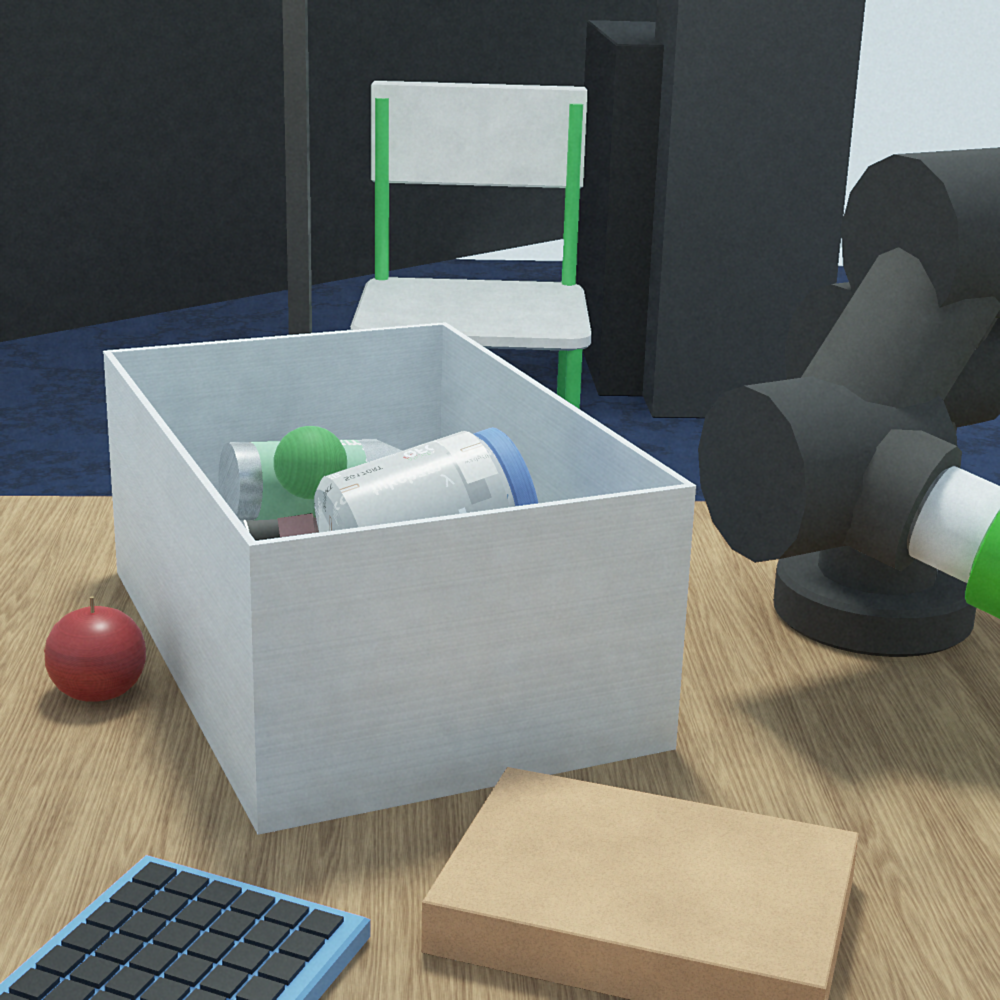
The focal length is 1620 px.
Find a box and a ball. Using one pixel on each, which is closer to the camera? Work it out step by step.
Box: at (642, 894), depth ≈ 78.7 cm
Ball: at (308, 459), depth ≈ 99.9 cm
Compare the depths: 78.7 < 99.9
Answer: box
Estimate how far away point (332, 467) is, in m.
1.005
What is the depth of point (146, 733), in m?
0.982
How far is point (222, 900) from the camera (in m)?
0.796
